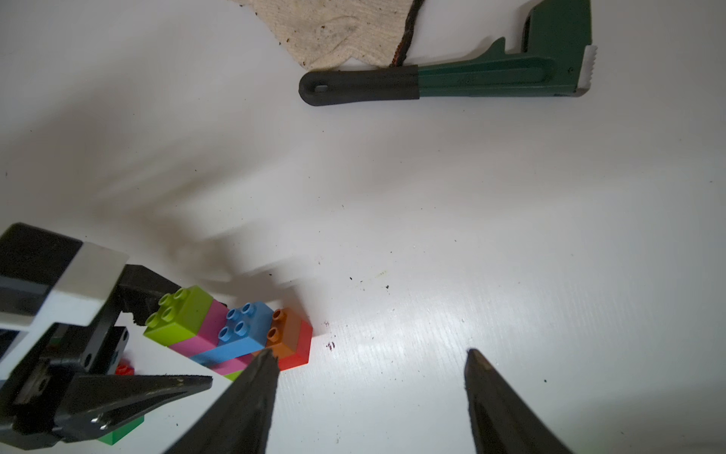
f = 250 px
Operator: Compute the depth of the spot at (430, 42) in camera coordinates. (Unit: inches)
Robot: 8.4in
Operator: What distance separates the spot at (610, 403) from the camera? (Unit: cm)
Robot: 19.7cm
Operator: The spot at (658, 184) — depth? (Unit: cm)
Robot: 18.6cm
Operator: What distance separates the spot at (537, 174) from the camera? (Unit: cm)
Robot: 20.1cm
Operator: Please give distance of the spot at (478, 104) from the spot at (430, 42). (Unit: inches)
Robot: 2.5in
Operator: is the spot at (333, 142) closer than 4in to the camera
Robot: No
